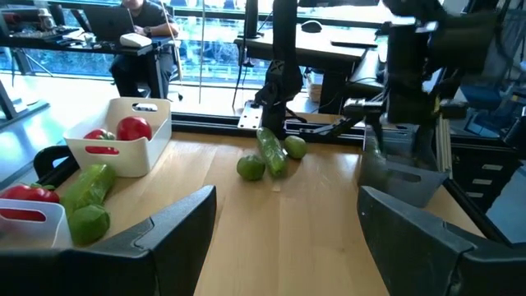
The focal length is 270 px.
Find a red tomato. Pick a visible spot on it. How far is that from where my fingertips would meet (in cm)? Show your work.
Where the fingertips would meet: at (290, 197), depth ≈ 11.0 cm
Red tomato: at (134, 128), depth ≈ 53.4 cm
Forward = object depth - fingertip depth = 53.4 - 11.0 = 42.4 cm
Right of the fingertips ≈ -27.4 cm
Down from the fingertips ≈ -6.3 cm
Straight-line distance = √(forward² + right² + down²) = √(42.4² + (-27.4)² + (-6.3)²) = 50.9 cm
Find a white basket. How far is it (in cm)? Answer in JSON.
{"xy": [132, 163], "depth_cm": 46.9}
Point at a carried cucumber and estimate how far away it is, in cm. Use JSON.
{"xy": [274, 159], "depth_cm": 51.1}
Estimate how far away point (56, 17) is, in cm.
206.6
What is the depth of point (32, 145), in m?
2.130
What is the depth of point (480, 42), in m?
0.338
